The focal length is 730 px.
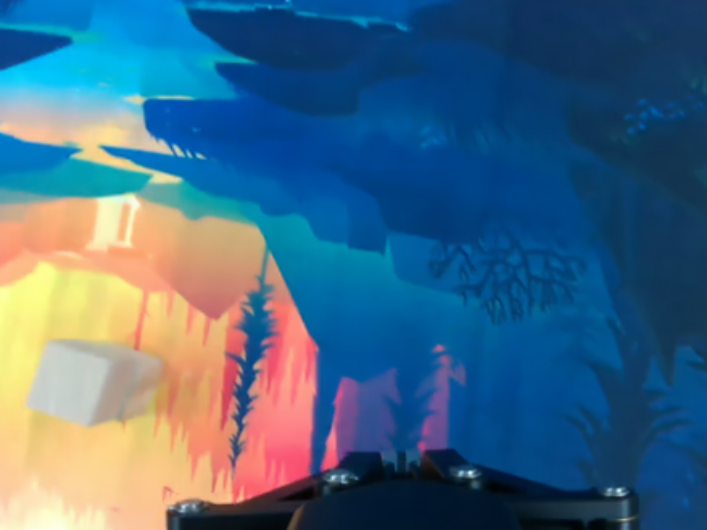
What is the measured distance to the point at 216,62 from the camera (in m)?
0.393

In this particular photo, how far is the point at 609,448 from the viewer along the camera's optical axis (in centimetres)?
35.7

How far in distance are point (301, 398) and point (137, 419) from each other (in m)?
0.085

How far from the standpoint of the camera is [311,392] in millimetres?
374

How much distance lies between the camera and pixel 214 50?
394 mm

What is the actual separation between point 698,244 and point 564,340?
85 mm

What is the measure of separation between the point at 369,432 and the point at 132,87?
0.718 feet

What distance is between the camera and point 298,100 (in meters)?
0.388

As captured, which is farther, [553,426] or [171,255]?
[171,255]

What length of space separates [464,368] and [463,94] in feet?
0.469

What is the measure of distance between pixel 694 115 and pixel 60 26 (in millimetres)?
337

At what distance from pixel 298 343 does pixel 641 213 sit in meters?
0.189

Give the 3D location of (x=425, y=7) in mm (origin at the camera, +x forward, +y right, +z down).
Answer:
(386, 38, -136)

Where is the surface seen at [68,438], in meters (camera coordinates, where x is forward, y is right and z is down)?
(0.383, -0.145, 0.089)

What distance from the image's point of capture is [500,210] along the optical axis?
1.223ft

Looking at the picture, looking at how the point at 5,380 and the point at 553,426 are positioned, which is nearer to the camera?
the point at 553,426

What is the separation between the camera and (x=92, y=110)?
39.7 centimetres

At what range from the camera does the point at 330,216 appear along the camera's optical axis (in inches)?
14.99

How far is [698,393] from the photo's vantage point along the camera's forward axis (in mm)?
355

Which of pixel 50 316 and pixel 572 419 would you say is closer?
pixel 572 419

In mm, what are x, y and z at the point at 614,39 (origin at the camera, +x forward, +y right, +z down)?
(376, 137, -118)
